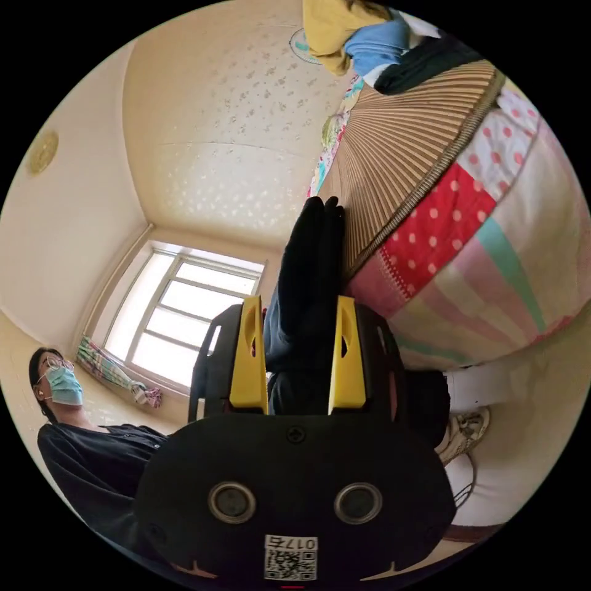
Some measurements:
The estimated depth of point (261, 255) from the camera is 224 centimetres.
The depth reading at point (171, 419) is 118 centimetres.
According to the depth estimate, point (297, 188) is 148 centimetres from the camera.
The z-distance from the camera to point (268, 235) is 209 centimetres.
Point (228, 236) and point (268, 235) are 59 centimetres apart.
